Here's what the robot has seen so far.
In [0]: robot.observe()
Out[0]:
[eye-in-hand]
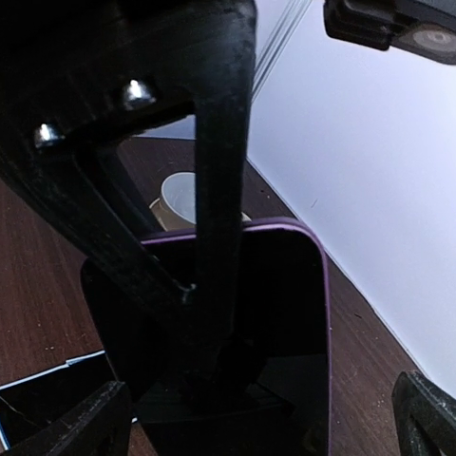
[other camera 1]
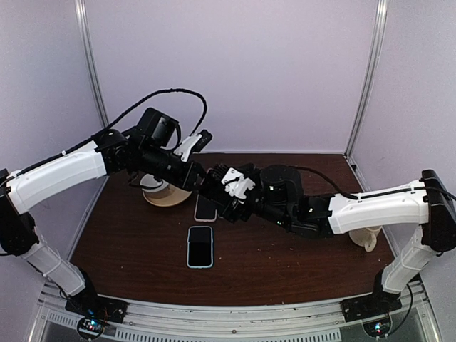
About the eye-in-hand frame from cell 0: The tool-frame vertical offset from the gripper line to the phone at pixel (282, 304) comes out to 3cm up.
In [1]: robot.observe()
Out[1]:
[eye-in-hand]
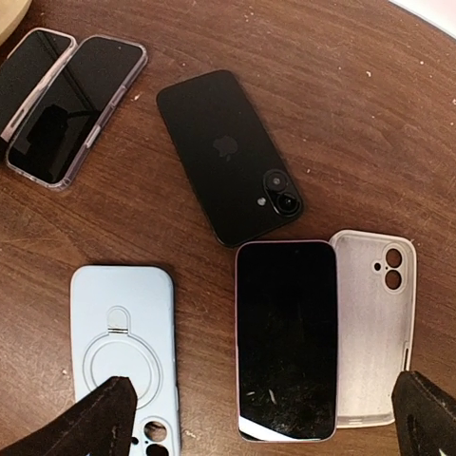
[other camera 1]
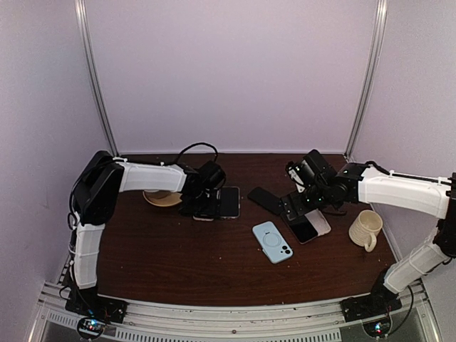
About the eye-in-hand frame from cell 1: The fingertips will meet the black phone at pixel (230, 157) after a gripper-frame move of 2cm left, 4cm up and 18cm forward.
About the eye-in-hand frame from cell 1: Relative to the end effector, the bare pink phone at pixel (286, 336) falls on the right.
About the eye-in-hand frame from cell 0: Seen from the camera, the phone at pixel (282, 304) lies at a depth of 9cm.
